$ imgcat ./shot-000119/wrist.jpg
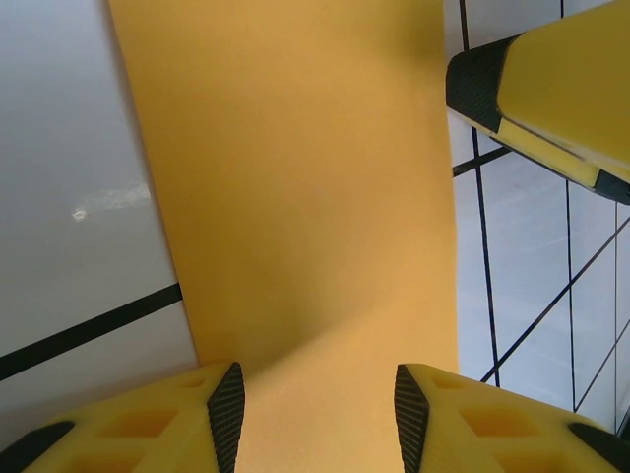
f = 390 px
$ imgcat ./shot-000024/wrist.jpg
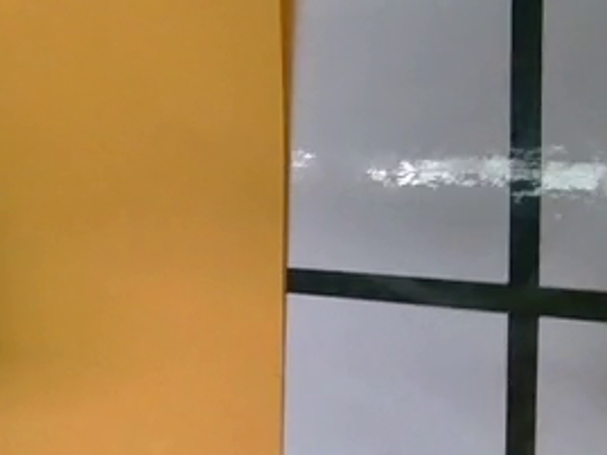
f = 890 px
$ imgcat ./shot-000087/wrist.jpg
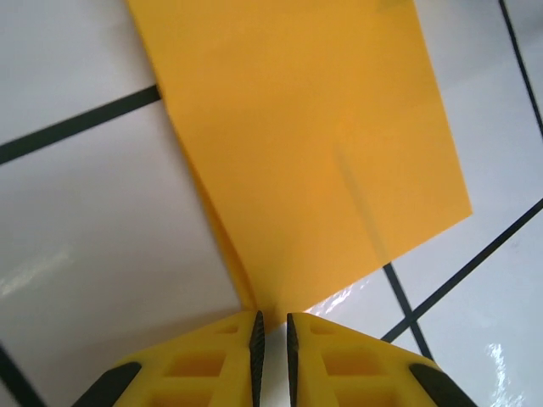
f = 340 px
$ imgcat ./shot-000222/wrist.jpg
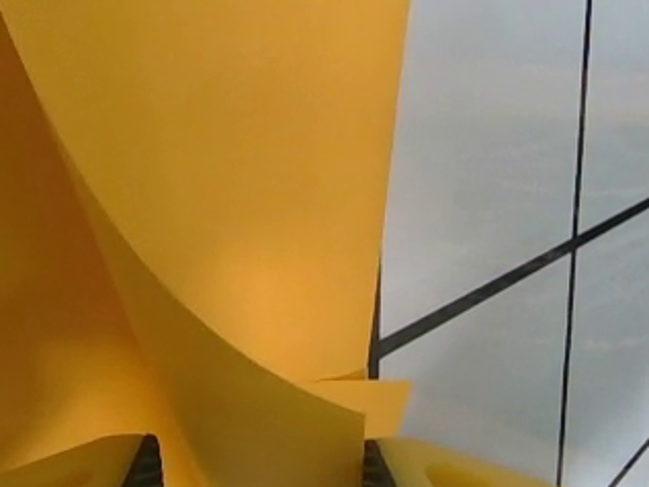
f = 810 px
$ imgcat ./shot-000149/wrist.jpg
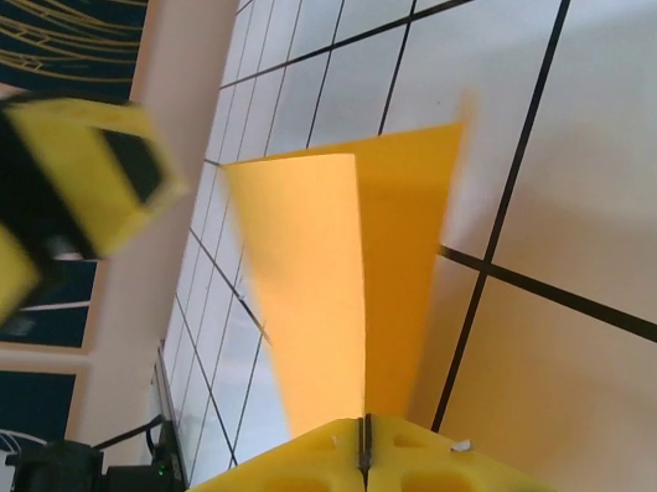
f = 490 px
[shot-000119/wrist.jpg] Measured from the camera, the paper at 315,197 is 11 centimetres away.
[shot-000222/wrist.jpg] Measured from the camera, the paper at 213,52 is 11 centimetres away.
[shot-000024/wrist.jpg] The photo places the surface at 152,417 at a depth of 15 centimetres.
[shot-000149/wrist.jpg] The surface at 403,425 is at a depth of 8 centimetres.
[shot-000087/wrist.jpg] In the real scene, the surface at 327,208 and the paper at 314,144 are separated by 2 centimetres, point to point.
